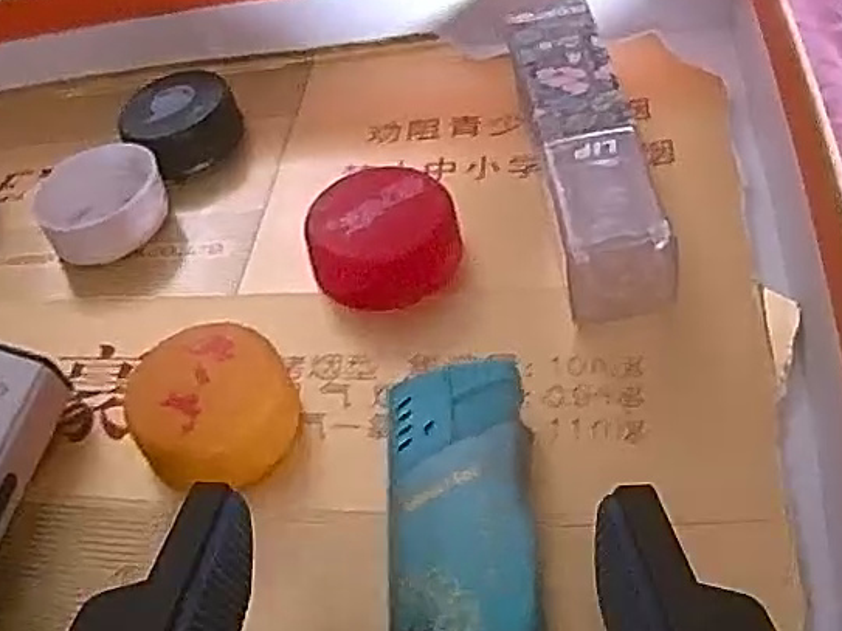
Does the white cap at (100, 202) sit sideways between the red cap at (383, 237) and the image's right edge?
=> No
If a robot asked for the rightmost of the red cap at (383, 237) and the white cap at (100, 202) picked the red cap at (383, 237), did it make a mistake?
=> No
